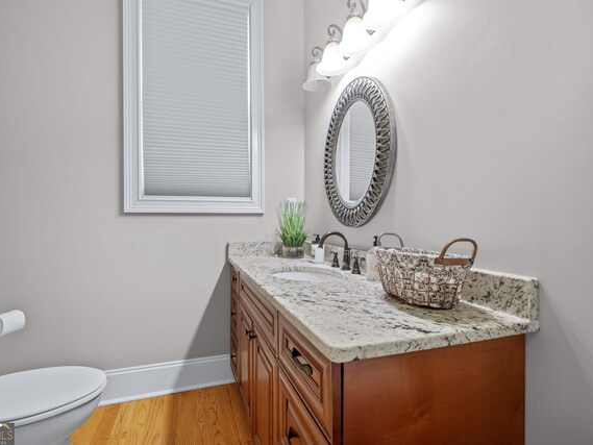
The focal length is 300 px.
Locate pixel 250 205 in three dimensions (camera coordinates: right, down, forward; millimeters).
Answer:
(-328, -118, 2065)

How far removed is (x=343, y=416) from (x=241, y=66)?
2.13 m

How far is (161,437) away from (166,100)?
1940 millimetres

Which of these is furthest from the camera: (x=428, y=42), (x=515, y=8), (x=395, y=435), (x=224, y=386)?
(x=224, y=386)

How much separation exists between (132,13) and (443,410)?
96.5 inches

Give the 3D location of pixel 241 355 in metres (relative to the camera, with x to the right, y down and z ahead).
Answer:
(-0.31, 0.74, 1.63)

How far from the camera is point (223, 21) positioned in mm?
1995

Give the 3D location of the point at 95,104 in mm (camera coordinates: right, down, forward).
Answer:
(-1225, -716, 1731)

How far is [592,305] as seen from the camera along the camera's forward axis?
2.31ft

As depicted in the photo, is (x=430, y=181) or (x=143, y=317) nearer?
(x=430, y=181)

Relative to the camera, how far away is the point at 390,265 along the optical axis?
3.08 ft

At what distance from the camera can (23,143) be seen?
5.26 ft

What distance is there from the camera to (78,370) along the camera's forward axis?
1354 millimetres

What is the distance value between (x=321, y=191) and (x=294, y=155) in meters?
0.41

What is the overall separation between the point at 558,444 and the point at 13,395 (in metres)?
1.83

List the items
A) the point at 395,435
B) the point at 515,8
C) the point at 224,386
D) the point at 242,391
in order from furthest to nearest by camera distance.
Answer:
1. the point at 224,386
2. the point at 242,391
3. the point at 515,8
4. the point at 395,435

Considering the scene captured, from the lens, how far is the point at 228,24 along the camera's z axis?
2.01 metres

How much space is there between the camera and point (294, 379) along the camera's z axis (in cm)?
83

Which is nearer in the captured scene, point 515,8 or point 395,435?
point 395,435

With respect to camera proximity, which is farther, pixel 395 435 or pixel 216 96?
pixel 216 96

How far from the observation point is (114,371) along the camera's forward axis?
1.77m

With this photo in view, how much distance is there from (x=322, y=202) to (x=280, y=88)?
0.92m

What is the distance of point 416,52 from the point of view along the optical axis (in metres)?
1.19
